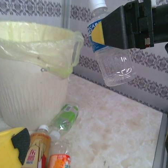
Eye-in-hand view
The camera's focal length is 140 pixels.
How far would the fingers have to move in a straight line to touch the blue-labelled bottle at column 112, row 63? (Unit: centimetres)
16.7 cm
